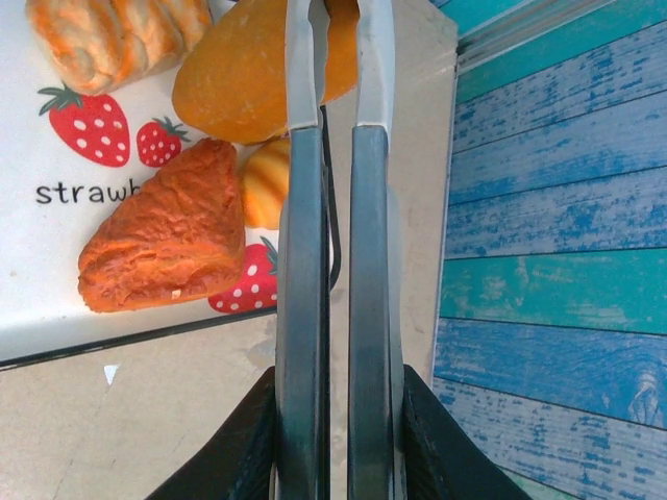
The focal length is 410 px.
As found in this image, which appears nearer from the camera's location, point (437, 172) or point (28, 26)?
point (28, 26)

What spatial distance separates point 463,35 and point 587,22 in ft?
0.519

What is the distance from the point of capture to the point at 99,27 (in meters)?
0.244

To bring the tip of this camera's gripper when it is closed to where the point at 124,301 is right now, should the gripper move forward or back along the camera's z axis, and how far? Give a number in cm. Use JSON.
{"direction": "forward", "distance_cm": 17.1}

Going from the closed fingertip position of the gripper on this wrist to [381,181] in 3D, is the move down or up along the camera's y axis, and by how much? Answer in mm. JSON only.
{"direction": "up", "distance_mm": 46}

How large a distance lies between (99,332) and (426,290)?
0.344m

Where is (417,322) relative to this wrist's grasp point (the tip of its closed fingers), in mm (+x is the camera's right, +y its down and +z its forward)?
(96, 54, 379)

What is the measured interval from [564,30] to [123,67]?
0.514 metres

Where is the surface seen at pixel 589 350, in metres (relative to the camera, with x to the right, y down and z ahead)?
(0.259, 0.104, 0.410)

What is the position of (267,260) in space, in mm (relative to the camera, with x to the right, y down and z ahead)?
(-58, 12, 357)

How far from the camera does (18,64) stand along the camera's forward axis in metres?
0.257

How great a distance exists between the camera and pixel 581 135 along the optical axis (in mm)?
463

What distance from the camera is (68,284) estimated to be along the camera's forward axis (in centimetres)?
26.6

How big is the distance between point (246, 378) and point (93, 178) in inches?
7.62

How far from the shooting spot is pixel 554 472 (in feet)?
1.348

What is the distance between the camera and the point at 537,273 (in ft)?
1.536

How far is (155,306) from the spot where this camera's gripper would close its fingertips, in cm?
23.9

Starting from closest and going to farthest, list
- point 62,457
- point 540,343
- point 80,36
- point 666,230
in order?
1. point 80,36
2. point 62,457
3. point 666,230
4. point 540,343

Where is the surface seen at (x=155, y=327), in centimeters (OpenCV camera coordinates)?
(-12.8, 5.8, 29.3)

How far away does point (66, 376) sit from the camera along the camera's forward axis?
26.6 cm

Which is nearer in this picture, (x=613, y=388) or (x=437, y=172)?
(x=613, y=388)

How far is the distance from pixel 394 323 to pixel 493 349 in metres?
0.467

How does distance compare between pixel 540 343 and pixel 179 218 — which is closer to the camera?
pixel 179 218

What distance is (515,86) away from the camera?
0.545m

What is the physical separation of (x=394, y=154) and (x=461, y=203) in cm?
16.1

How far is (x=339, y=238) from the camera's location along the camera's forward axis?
15.39 inches

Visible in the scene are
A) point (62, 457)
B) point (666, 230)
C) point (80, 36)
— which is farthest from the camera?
point (666, 230)
